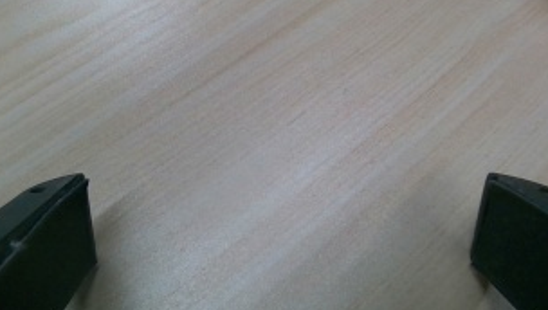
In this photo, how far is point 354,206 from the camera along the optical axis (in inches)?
4.44

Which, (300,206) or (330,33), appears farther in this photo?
(330,33)

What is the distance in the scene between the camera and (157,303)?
0.316 feet

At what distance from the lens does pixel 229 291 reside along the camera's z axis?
3.91 inches

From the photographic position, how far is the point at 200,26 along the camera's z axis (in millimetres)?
136

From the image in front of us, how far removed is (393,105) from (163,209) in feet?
0.259

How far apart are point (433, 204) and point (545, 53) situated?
7.5 centimetres

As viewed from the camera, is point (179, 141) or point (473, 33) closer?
point (179, 141)

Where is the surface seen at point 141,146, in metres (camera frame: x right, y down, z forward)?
(-0.040, -0.002, 0.114)

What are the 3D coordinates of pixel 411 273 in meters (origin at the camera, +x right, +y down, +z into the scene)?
(0.036, 0.031, 0.106)

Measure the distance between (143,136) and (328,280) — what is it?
0.068 m

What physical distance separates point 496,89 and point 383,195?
0.057 meters

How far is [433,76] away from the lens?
0.135m

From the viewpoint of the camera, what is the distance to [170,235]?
0.104 meters

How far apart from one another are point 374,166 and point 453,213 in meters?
0.025

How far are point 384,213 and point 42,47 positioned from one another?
123 millimetres

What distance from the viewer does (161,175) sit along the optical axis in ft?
0.364

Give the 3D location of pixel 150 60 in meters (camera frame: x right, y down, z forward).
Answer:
(-0.041, -0.032, 0.128)

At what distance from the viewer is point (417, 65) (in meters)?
0.136

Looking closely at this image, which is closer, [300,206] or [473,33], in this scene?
[300,206]

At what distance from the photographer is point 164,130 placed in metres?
0.117
